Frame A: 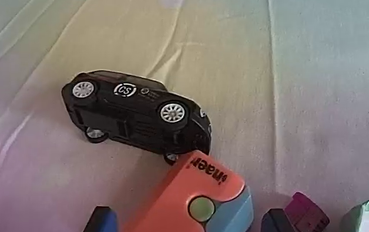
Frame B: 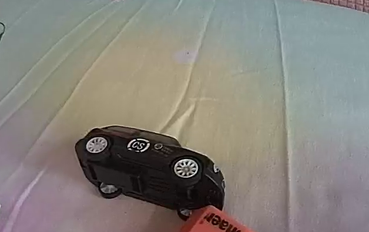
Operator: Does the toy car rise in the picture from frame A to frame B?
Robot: No
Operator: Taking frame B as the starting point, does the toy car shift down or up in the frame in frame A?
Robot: Up
